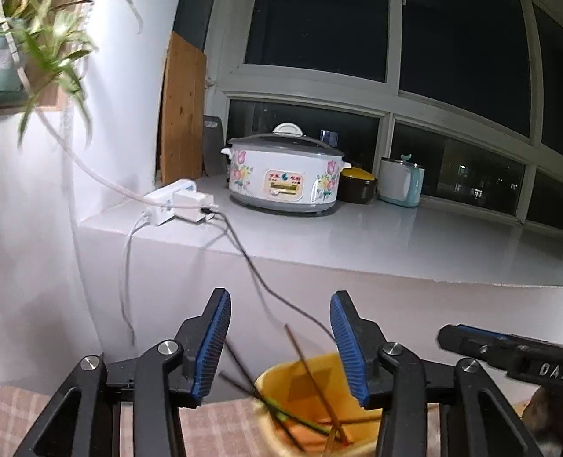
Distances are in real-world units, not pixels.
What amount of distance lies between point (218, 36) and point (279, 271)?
1.006 metres

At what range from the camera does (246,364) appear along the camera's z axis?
0.443 metres

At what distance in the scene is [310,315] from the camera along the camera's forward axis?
39.2cm

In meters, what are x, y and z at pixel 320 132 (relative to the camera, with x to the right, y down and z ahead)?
(0.161, -0.397, 1.060)

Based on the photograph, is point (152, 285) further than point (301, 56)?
No

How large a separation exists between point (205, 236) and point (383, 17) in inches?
45.65

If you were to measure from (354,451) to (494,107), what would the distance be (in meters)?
1.443

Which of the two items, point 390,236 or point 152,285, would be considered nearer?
point 152,285

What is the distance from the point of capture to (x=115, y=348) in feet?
1.560

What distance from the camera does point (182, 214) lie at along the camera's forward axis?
45.6 centimetres

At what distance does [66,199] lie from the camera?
36.0 cm

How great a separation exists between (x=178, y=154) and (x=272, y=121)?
47.8 centimetres

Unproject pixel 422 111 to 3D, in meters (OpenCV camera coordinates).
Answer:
(0.594, -0.490, 0.948)

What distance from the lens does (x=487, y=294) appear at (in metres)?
0.357

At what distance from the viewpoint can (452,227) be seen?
0.701m

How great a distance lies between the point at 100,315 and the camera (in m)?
0.446

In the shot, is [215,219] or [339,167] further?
[339,167]

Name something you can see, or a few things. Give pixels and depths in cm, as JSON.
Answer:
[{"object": "flowered rice cooker", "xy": [284, 175], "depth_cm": 53.0}, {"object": "white counter", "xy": [365, 236], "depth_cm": 51.4}]
